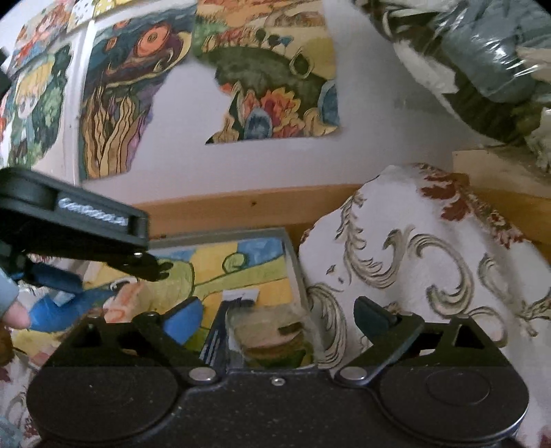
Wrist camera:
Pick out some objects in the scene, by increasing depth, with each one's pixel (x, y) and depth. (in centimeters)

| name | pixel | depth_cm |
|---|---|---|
| clear plastic bag | [284, 336] | 17.0 |
| colorful painting | [204, 272] | 34.5 |
| colorful paper drawing | [204, 272] | 34.5 |
| colorful paper drawing | [130, 60] | 36.2 |
| colorful paper drawing | [274, 59] | 38.7 |

